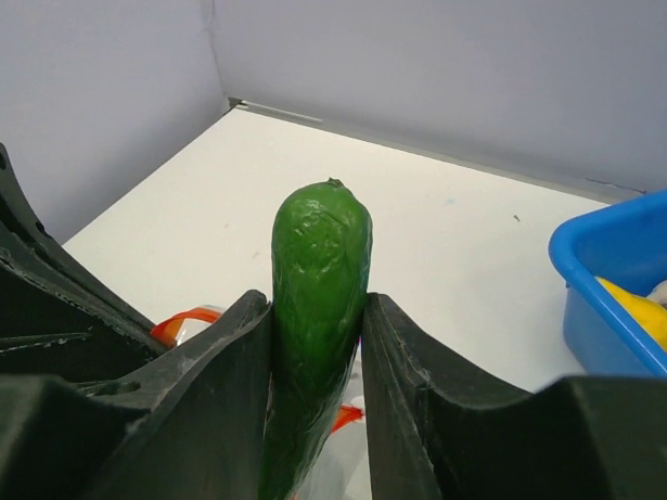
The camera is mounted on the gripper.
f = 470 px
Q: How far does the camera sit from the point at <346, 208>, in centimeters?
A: The camera is 12.1 cm from the point at <346, 208>.
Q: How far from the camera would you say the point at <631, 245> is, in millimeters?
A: Looks like 419 mm.
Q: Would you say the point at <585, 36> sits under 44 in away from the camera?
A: Yes
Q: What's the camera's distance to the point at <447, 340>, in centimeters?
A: Somewhere near 47.4 cm.
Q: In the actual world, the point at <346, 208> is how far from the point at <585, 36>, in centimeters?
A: Somewhere around 52.4 cm.
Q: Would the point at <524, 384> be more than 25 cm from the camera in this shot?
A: Yes
